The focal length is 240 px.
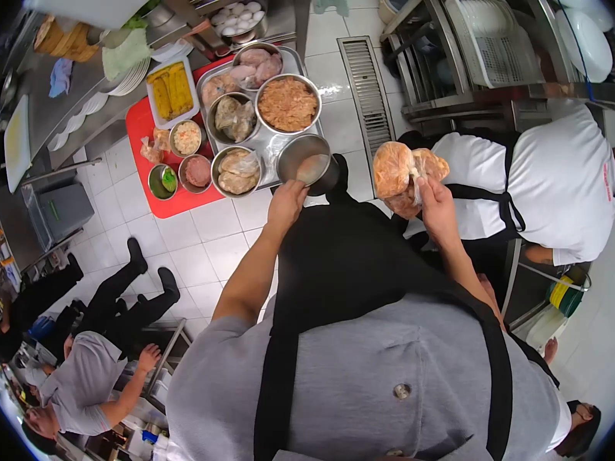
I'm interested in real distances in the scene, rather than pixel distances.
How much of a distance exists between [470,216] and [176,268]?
1.72 metres

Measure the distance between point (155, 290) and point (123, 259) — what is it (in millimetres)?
356

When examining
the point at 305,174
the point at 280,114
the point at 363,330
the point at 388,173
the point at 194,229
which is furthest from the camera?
the point at 194,229

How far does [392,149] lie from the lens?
407mm

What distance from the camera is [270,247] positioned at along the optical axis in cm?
50.8

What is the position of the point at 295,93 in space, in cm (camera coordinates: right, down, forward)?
(-3.4, -35.8, 54.5)

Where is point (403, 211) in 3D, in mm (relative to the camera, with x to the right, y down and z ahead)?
(199, -38, 463)

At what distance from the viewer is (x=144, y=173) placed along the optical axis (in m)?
0.74

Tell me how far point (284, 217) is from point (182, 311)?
1528 millimetres

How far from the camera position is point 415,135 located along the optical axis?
113.3cm

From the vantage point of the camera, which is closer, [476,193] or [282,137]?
[476,193]

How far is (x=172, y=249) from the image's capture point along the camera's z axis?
1.45 metres

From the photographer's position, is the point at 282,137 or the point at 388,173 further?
the point at 282,137

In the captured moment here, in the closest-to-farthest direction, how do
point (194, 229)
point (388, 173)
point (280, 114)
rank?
point (388, 173), point (280, 114), point (194, 229)

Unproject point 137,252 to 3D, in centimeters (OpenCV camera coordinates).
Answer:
(-126.3, 18.0, 142.5)

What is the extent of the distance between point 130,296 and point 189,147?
1.69 m

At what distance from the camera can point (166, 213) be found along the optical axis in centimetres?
78.1

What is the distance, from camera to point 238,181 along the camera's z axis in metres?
0.67

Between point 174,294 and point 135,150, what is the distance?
3.836 ft

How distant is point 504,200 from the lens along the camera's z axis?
15.87 inches

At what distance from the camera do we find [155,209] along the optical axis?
77.7 centimetres

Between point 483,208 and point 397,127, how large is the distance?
94.8 cm
